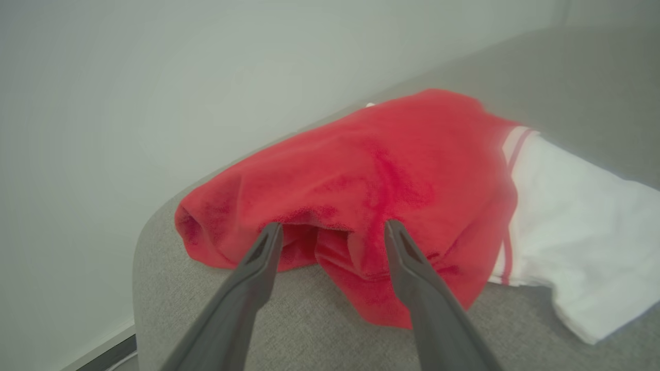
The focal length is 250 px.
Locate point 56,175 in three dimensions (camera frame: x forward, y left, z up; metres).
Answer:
(0.352, 0.392, 0.042)

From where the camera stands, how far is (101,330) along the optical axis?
50.5cm

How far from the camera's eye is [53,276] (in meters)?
0.413

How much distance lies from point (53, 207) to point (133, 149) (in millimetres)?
144

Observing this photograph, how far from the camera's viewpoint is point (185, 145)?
1.420 ft

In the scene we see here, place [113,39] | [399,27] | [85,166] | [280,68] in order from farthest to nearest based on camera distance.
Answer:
[399,27], [280,68], [85,166], [113,39]

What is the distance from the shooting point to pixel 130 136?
382 millimetres

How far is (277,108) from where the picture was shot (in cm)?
49.2

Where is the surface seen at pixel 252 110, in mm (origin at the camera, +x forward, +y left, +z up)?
(467, 141, 174)

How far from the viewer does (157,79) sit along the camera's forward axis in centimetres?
36.4

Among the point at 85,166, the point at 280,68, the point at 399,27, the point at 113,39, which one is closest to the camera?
the point at 113,39

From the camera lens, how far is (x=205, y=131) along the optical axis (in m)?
0.440

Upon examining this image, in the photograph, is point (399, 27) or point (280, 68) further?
point (399, 27)

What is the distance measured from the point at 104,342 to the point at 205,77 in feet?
1.853

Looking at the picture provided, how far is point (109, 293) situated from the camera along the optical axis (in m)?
0.482

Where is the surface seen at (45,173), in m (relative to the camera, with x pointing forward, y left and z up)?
(0.343, 0.400, 0.043)

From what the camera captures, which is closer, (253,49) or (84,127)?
(84,127)

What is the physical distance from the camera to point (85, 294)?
0.457 metres

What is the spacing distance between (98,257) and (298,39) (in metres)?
0.523

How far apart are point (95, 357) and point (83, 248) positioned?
25.5 centimetres

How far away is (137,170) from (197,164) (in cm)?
9.1

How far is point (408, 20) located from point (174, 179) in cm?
58.5

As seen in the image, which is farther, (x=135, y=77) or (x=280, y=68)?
(x=280, y=68)
